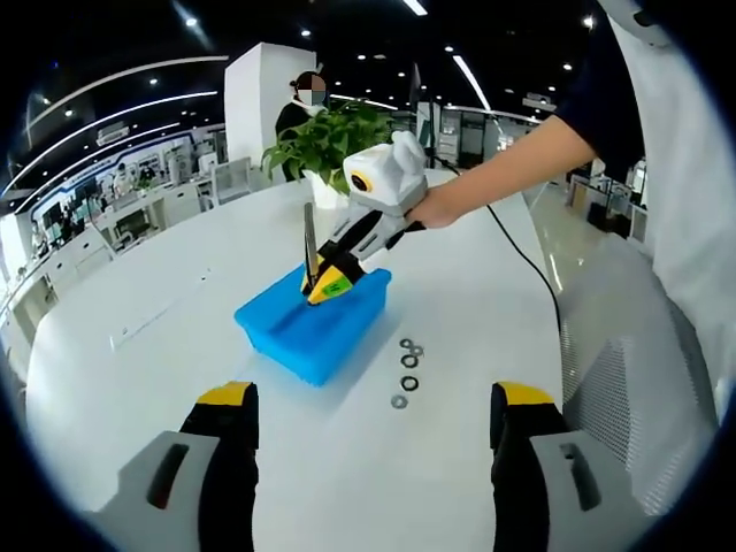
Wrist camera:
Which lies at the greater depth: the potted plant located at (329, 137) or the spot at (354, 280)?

The potted plant located at (329, 137) lies farther out.

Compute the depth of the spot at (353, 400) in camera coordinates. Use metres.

The spot at (353, 400) sits about 0.21 m away.

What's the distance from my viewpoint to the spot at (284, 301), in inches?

It's roughly 12 in from the lens.

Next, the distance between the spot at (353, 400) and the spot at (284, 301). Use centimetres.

It's about 16 cm.

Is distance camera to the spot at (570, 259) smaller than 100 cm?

No

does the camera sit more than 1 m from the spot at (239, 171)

Yes

